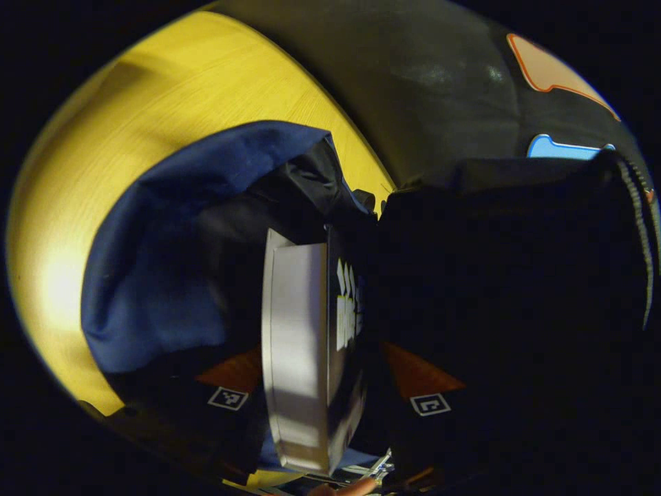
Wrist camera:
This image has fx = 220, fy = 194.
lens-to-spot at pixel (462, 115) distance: 24.9 centimetres
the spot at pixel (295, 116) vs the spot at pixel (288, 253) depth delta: 13.8 centimetres
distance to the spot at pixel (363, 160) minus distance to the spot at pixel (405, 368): 28.0 centimetres
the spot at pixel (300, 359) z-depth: 7.0 centimetres
